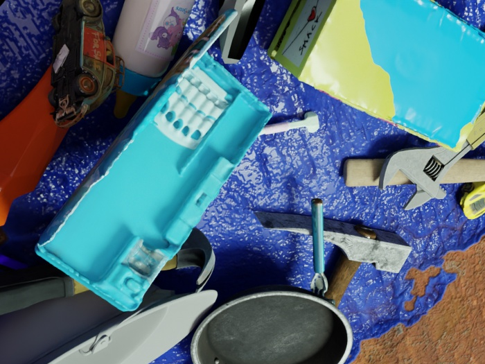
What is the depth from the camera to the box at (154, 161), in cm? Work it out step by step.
Edges: (233, 13), (49, 264)
Physical size across the view ≈ 24.9 cm
Apparent size = √((233 − 49)² + (264 − 13)²) = 311 px
Focal length ≈ 640 px
Distance from the camera = focal length × physical size / apparent size = 640 × 24.9 / 311 = 51.2 cm
